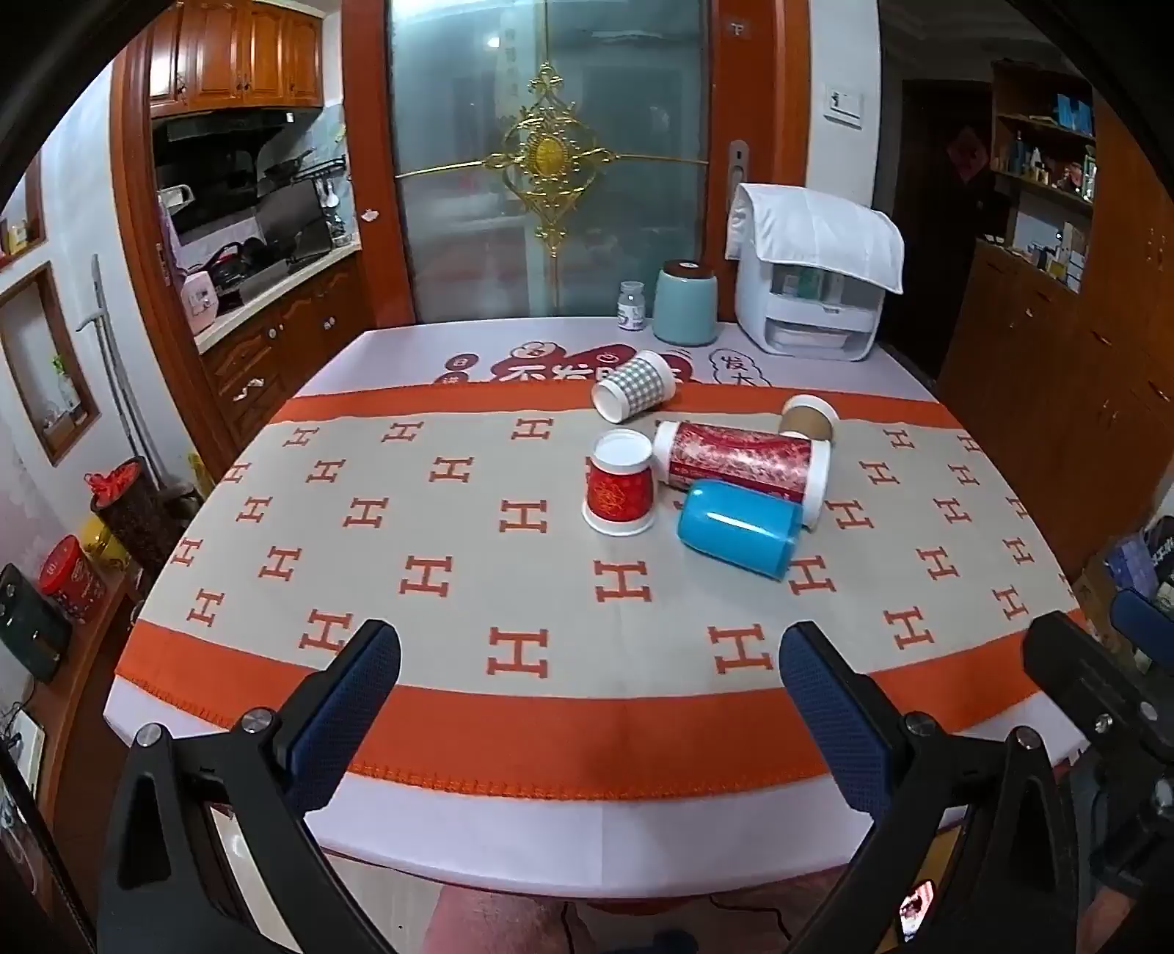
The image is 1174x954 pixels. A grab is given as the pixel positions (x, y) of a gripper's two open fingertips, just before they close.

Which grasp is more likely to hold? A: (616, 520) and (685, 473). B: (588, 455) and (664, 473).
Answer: B

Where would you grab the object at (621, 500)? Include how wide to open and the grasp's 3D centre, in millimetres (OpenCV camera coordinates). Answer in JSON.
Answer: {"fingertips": [[580, 475], [664, 479]], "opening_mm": 76, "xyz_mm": [35, -18, 406]}

